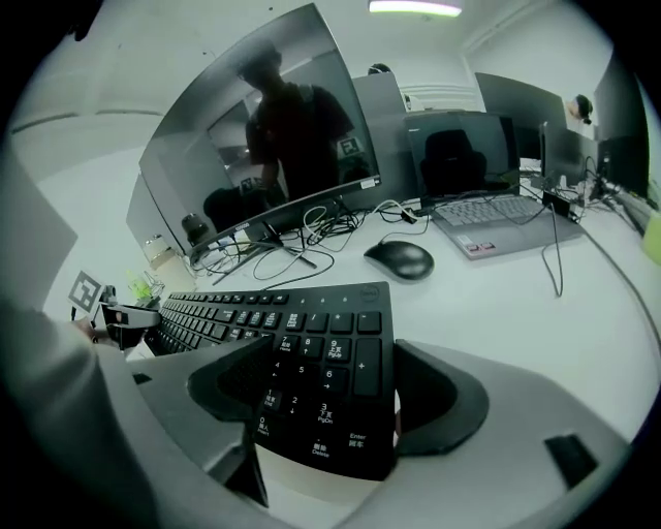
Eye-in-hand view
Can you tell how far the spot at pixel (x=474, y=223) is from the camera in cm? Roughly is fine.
The depth is 22 cm.

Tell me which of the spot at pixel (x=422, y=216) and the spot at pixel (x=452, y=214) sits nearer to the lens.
The spot at pixel (x=452, y=214), I think.

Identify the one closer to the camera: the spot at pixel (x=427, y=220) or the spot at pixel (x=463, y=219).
That would be the spot at pixel (x=463, y=219).

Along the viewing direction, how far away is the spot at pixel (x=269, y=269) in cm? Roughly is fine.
Close to 35 cm.

